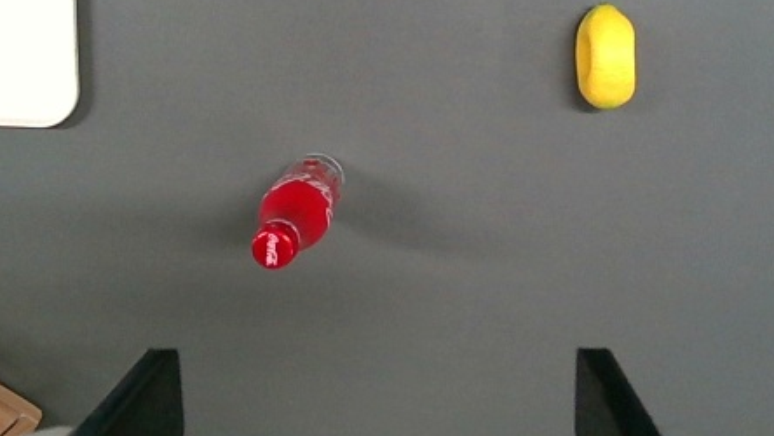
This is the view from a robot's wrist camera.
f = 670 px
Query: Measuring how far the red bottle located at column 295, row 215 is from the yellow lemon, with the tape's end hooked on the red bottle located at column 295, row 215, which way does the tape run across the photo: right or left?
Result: Right
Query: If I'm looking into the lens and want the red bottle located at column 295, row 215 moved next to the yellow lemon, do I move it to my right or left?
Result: Left
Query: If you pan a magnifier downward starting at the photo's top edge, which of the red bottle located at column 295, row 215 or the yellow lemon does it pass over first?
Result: The yellow lemon
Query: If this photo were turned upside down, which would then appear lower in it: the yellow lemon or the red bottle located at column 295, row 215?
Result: The yellow lemon
